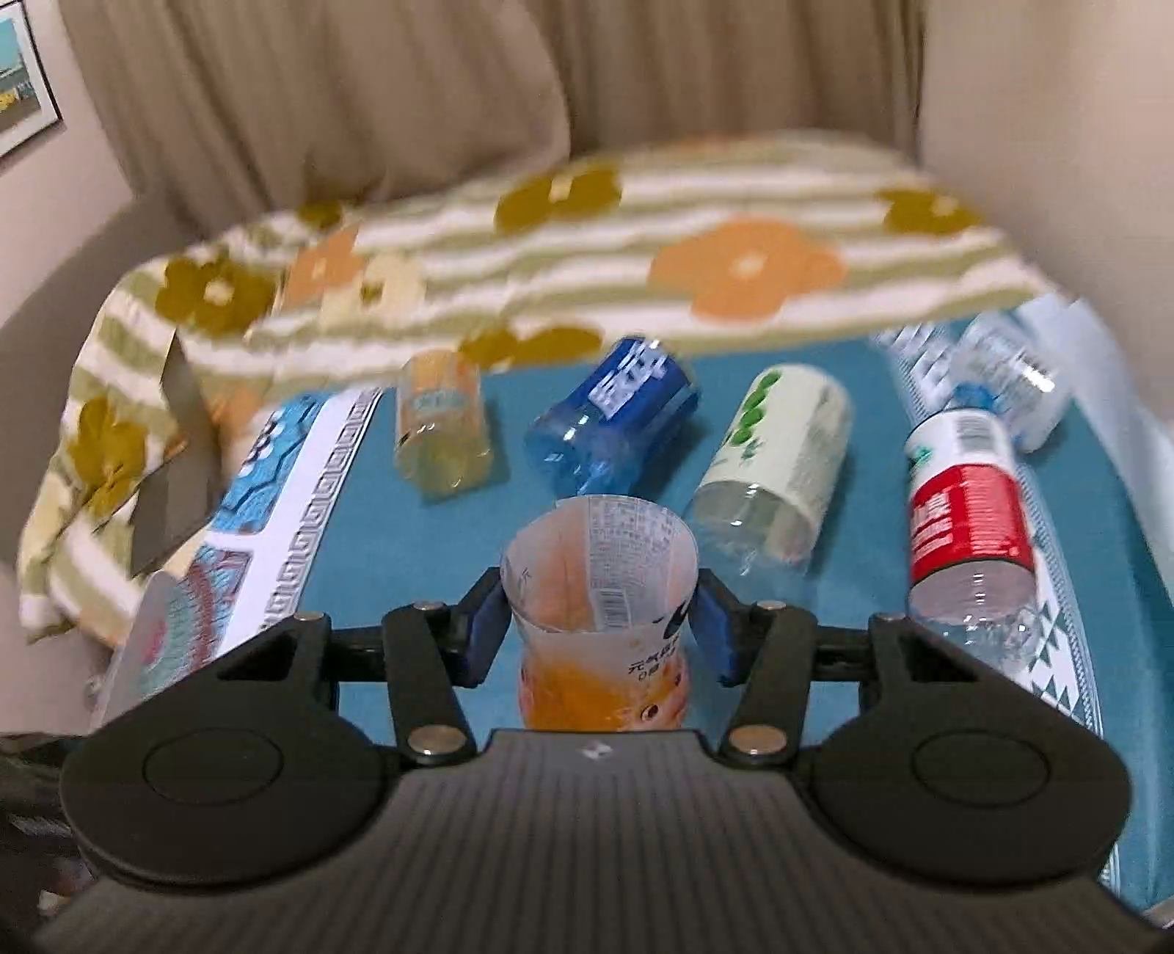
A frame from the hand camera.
Along its longest axis, how long is the blue bottle @ column 593, row 442 in inches? A rough figure will do.
=> 4 in
How wide must the gripper open to fit around the blue bottle @ column 593, row 442 in inches? A rough figure will do.
=> 2 in
If I'm looking through this camera, how far away is the blue bottle @ column 593, row 442 in inches? A rough figure will do.
=> 11 in
